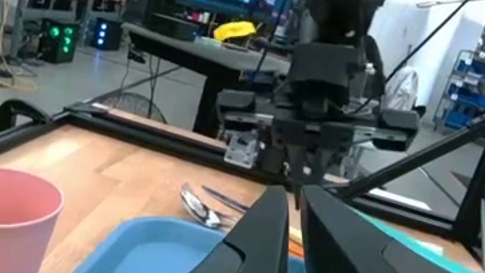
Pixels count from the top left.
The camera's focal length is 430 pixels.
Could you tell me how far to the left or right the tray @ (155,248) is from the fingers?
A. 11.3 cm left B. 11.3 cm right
A. 11.3 cm left
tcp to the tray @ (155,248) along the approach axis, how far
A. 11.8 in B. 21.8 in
A. 11.8 in
